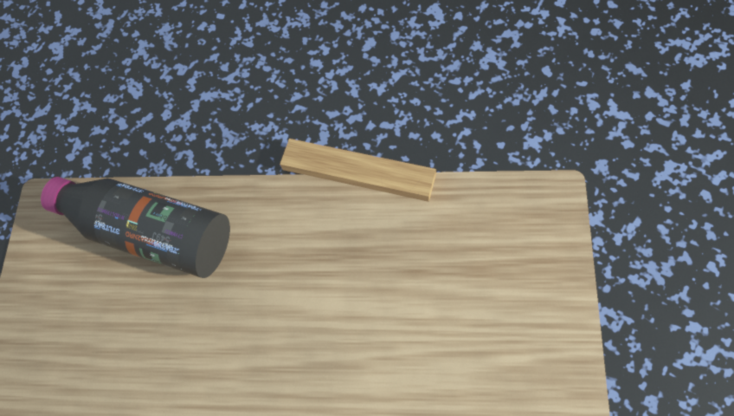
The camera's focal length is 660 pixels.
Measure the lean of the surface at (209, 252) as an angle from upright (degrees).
0 degrees
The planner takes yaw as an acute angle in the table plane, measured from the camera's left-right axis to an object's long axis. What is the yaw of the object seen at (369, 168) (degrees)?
16 degrees
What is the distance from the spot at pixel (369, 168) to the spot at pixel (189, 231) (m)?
0.156 m
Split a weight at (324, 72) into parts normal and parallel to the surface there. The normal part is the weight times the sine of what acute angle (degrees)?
90 degrees
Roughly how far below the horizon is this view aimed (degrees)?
67 degrees
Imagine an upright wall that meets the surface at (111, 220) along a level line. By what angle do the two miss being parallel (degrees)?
65 degrees
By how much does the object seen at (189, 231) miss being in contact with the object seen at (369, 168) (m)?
0.066 m
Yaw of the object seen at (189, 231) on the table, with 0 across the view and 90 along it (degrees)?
20 degrees
